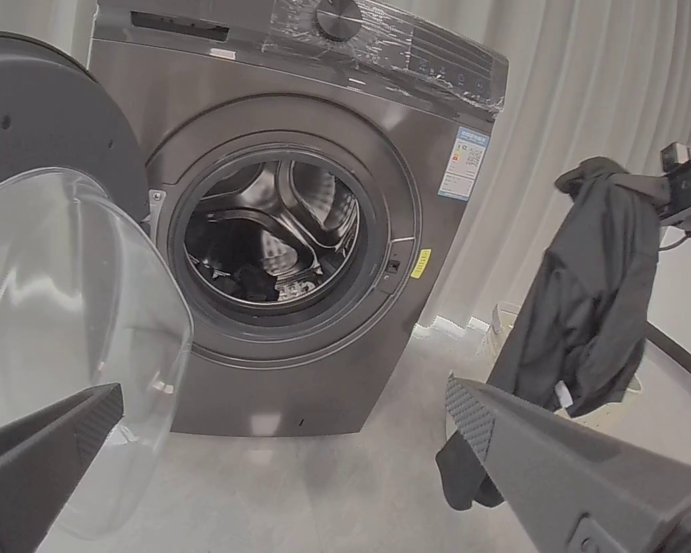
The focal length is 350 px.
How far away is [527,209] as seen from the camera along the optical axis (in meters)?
1.242

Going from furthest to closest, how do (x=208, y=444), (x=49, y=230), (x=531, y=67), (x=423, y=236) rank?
(x=531, y=67), (x=208, y=444), (x=423, y=236), (x=49, y=230)

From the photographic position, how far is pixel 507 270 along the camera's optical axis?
1.364 metres

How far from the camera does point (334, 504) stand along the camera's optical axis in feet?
2.144

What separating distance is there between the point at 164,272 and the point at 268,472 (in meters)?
0.548

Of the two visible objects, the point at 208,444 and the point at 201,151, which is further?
the point at 208,444

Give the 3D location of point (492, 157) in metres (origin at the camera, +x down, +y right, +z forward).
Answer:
(-0.360, 0.480, 1.044)

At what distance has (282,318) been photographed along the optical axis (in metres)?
0.606

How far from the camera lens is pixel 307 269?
0.890 m

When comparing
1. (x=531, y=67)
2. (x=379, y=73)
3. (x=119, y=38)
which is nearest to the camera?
(x=119, y=38)

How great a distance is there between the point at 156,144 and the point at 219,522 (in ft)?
2.087

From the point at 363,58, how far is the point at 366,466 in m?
0.795

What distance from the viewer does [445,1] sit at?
0.763 meters

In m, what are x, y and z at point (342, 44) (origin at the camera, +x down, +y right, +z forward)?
(-0.277, 0.006, 0.359)

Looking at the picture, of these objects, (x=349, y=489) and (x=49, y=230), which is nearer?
(x=49, y=230)

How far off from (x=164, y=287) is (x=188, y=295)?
191 mm

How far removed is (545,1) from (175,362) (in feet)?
4.406

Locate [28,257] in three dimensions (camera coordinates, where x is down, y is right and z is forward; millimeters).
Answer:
(-4, -193, 157)

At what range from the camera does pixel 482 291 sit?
1.326 m

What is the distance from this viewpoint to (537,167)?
1108 mm

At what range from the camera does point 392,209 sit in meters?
0.524

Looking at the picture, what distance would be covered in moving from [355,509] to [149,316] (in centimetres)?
59.3

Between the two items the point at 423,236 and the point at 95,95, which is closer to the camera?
the point at 95,95
